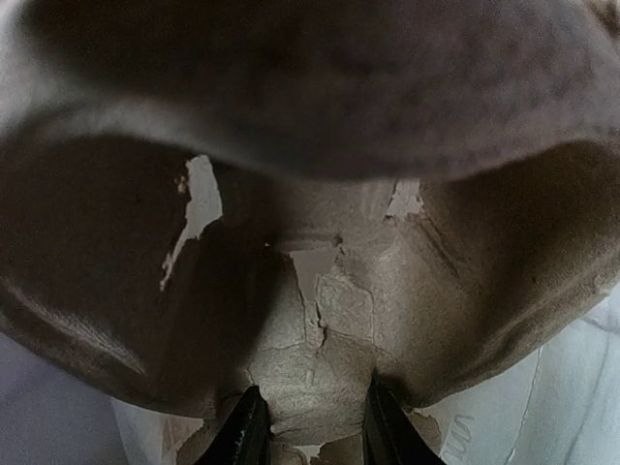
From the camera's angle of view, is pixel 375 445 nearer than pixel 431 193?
Yes

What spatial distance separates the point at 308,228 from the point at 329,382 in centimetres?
4.6

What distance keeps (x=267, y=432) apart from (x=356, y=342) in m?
0.04

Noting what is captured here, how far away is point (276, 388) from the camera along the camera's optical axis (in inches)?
3.23

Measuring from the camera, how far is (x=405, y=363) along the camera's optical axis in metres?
0.09

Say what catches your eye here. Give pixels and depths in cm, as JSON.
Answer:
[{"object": "brown moulded pulp cup tray", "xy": [320, 320], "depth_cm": 9.4}]

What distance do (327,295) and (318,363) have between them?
2.1 centimetres

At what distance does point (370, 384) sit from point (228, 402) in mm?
40

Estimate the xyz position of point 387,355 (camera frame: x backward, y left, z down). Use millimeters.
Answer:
(-89, -22, 36)

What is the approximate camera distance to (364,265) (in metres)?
0.10

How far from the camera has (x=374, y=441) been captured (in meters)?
0.07

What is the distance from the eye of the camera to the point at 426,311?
0.09 metres

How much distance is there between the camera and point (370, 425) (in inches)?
3.08

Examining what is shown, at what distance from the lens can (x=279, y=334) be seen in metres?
0.09

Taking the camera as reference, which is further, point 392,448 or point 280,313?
point 280,313

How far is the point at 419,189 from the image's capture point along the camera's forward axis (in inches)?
3.82

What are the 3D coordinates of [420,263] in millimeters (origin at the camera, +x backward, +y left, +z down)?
(-95, -33, 10)
